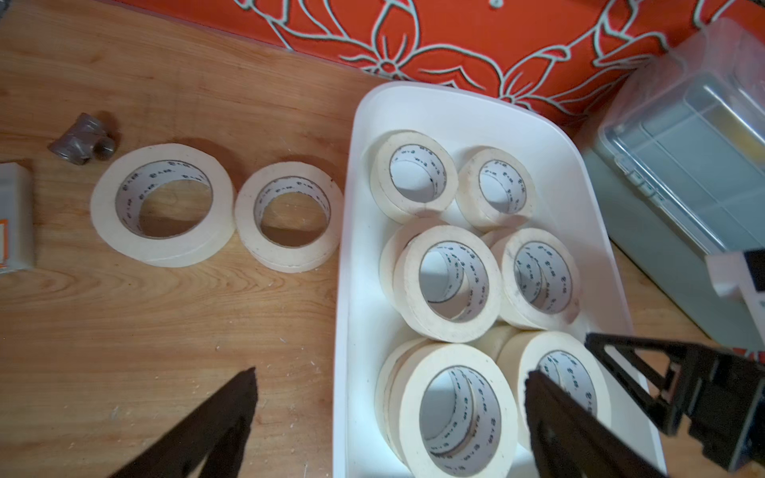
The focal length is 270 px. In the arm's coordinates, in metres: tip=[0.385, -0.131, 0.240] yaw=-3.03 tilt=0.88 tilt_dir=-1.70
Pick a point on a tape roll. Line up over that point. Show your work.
Tape roll: pixel (150, 166)
Where the gripper would land: (339, 362)
Error right in the picture ≈ -0.195 m
Error up in the picture ≈ 0.171 m
Picture right, in the arm's axes = (cos(yaw), sin(yaw)) = (cos(-3.03), sin(-3.03)) = (-0.994, -0.111)
Picture up, in the arm's axes = (-sin(yaw), cos(yaw)) = (0.111, -0.994)
Move = error right × picture right + error up × picture up = -0.195 × (-0.994, -0.111) + 0.171 × (0.111, -0.994) = (0.213, -0.148) m
Goal = tip + move = (0.385, -0.131) + (0.213, -0.148) = (0.598, -0.279) m
Distance to move = √(0.213² + (-0.148)²) = 0.259 m
Lined up already (within 0.02 m)? 0.259 ≥ 0.02, so no
